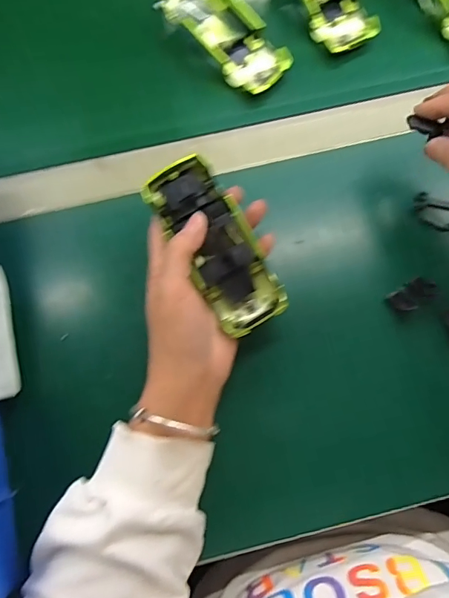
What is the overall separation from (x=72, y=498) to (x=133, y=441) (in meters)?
0.053

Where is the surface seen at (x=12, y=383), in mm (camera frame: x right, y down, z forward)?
(-158, 62, 323)

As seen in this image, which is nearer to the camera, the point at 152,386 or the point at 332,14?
the point at 152,386

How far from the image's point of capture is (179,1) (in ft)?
1.305

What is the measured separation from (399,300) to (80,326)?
0.877 ft

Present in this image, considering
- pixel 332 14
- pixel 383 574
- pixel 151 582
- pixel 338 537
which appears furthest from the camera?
pixel 332 14

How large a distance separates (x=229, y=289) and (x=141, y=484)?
145 mm

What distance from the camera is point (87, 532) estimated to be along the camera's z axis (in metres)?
0.261

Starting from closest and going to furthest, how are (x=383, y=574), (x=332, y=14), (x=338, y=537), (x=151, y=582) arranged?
1. (x=151, y=582)
2. (x=383, y=574)
3. (x=338, y=537)
4. (x=332, y=14)

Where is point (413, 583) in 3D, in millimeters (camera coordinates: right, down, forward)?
(127, 191, 294)

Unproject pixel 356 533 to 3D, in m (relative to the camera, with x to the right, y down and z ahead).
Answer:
(0.110, 0.196, 0.364)

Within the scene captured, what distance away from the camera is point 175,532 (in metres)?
0.281

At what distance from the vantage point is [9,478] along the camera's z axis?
325 mm

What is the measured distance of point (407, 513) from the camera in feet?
1.291

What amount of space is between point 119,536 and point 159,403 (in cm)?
7.9

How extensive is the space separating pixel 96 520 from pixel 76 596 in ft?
0.153

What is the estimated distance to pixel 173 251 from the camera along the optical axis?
11.11 inches

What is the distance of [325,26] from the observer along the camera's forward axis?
415 millimetres

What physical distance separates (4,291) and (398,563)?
1.152ft

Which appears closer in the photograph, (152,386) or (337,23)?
(152,386)

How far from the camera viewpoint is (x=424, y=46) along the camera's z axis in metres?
0.414

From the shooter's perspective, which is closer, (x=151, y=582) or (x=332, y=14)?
(x=151, y=582)

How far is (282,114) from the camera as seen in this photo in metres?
0.426
